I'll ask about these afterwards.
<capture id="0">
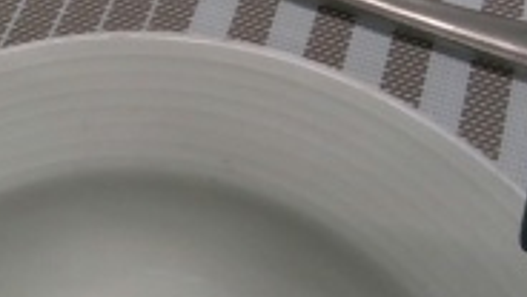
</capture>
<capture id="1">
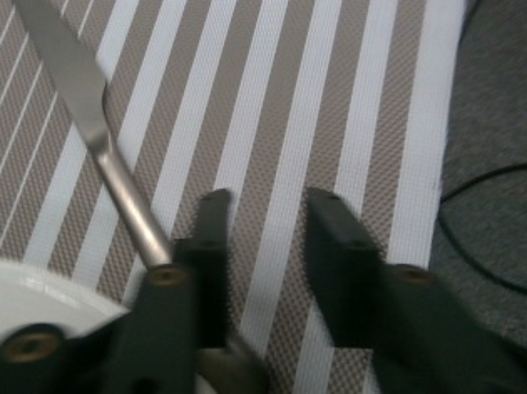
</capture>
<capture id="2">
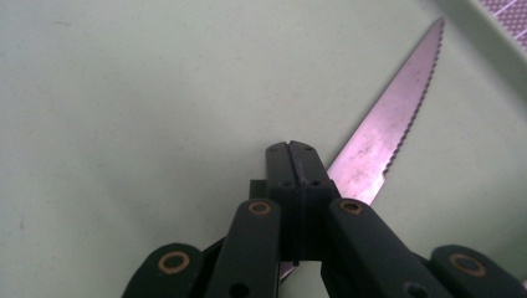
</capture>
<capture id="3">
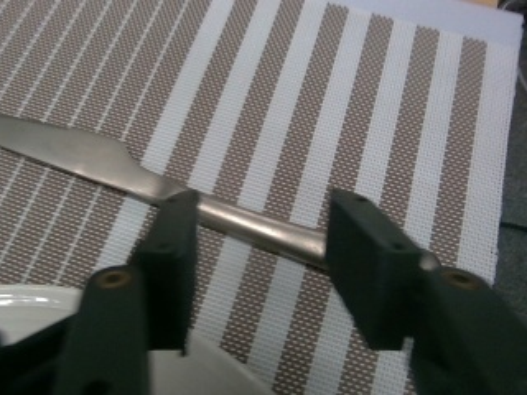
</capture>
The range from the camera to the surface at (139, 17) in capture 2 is 0.12 metres.
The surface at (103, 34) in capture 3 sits 0.17 metres from the camera.
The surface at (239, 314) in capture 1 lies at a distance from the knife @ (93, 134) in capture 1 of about 0.09 metres.
